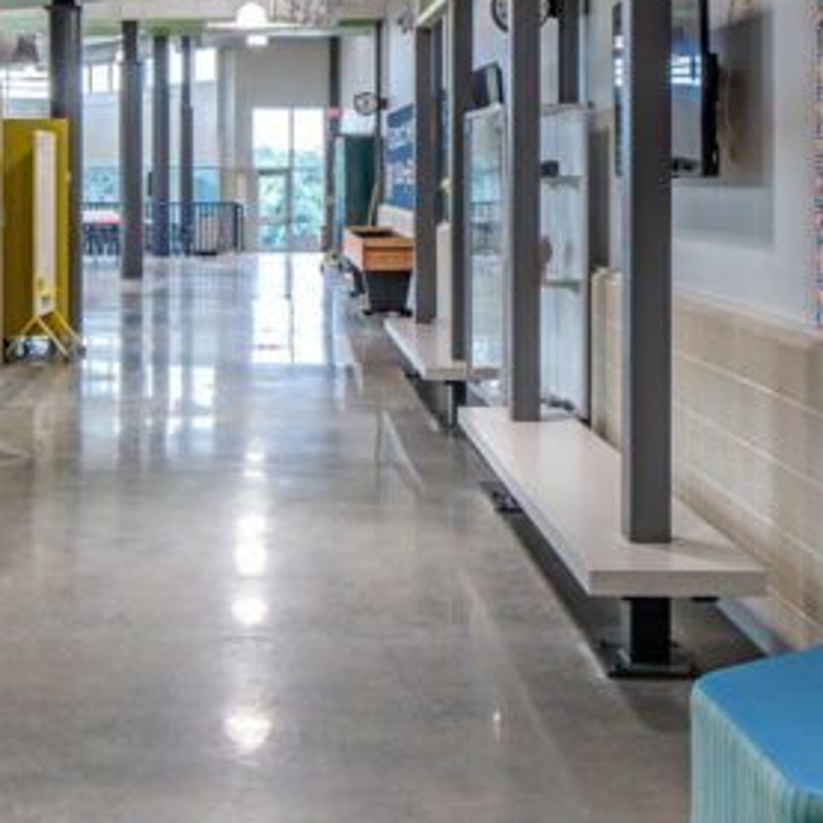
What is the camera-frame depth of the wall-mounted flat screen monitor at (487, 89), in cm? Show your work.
Edge pixels: (487, 63), (487, 108)
Actual size across the view: about 34.4 cm
Apparent size = 108 - 63 = 45 px
Focal length: about 1390 px
Depth = focal length * actual size / apparent size = 1390 * 34.4 / 45 = 1062.6 cm
